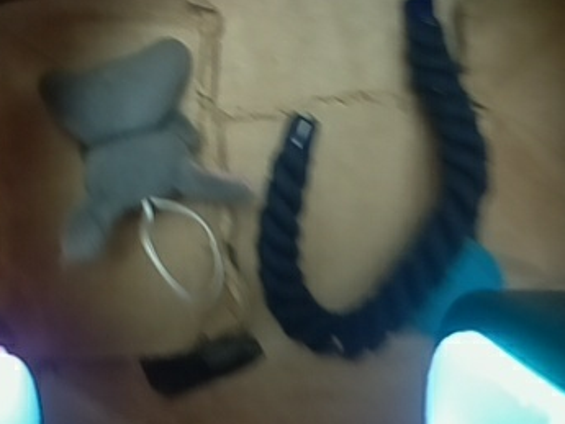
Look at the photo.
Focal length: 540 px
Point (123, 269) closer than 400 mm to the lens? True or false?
true

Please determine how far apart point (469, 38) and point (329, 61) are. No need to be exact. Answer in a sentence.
The real-world distance between point (469, 38) and point (329, 61) is approximately 55 mm.

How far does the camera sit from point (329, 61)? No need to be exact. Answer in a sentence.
The depth of point (329, 61) is 219 mm.

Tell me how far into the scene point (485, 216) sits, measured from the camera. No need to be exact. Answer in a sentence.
The estimated depth of point (485, 216) from the camera is 230 mm.

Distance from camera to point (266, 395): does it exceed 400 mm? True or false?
false

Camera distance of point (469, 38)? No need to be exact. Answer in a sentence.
The camera sees point (469, 38) at a depth of 216 mm.

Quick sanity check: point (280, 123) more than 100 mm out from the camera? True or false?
true

